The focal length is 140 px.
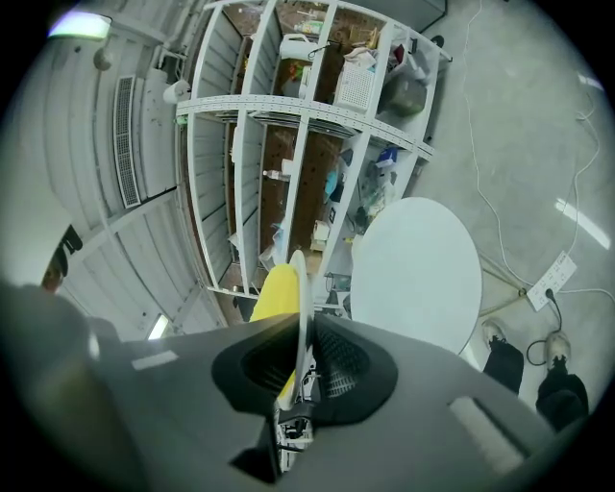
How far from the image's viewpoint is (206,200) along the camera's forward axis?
47.34 inches

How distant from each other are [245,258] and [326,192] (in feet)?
3.419

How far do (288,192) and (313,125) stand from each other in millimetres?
799

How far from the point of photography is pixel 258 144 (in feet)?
3.911

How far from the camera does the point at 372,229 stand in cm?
50.9

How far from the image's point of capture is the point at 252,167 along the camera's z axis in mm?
1211

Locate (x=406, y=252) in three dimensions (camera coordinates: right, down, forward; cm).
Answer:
(24.8, 2.2, 33.0)

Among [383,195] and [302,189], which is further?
[302,189]

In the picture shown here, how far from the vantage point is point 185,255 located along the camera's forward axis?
2171mm

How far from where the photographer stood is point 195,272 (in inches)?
86.66

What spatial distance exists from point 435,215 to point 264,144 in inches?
62.82

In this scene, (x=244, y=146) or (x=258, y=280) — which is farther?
(x=258, y=280)

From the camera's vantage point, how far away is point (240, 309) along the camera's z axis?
2.252m

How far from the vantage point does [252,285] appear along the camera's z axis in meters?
1.871

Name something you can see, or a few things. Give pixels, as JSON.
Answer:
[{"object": "plate", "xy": [304, 282]}]

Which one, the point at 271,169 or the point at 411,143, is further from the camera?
the point at 271,169

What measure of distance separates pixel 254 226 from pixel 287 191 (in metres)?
0.784

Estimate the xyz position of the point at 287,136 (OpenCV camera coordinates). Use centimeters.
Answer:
(-22.2, -109.1, 128.5)
